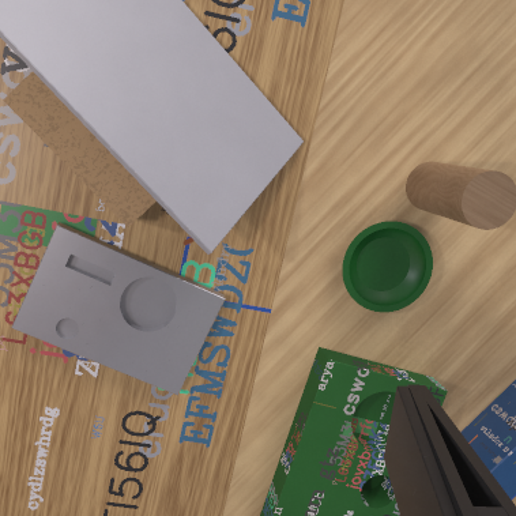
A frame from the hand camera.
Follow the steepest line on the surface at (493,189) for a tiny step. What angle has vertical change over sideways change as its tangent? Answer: 0°
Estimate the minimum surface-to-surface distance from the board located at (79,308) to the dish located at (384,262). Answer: 2.9 inches
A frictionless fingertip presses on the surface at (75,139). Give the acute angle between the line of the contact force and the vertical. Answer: 0°
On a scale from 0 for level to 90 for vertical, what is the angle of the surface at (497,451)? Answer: 90°
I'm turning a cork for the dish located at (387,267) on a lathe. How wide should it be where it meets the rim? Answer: 1.9 inches
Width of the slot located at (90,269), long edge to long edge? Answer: 0.3 inches
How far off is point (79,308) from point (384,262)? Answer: 7.6 inches
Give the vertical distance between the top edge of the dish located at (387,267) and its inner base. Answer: 0.3 inches
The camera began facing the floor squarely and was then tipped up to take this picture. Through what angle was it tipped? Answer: 16°
